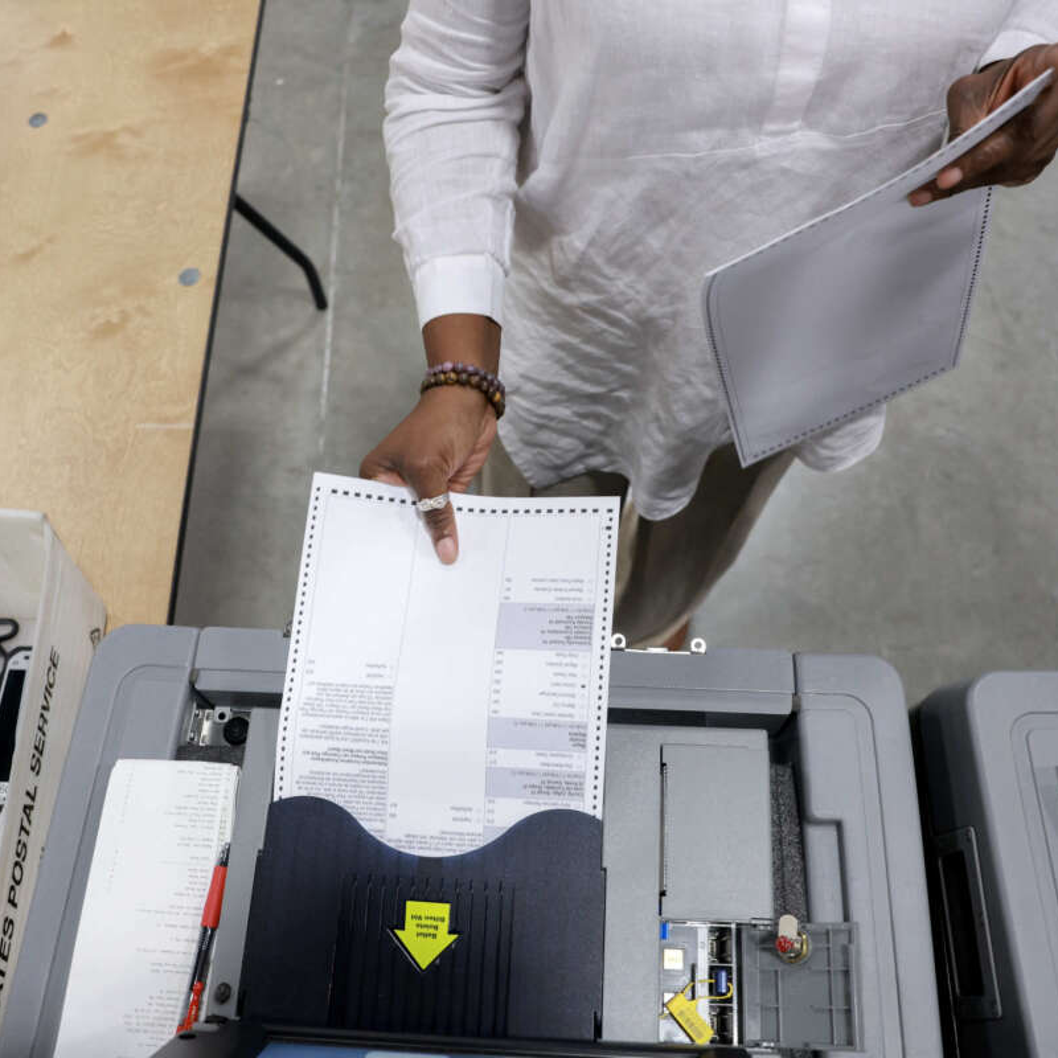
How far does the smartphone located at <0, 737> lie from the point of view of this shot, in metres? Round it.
~1.11 metres

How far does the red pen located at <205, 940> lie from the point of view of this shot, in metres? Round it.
~0.78 metres

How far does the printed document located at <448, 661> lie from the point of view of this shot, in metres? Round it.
~0.77 metres

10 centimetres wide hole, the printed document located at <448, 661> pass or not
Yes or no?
no

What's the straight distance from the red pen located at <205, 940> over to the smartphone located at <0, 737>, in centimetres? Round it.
~44 centimetres

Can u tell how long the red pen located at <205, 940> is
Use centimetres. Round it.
~13 centimetres

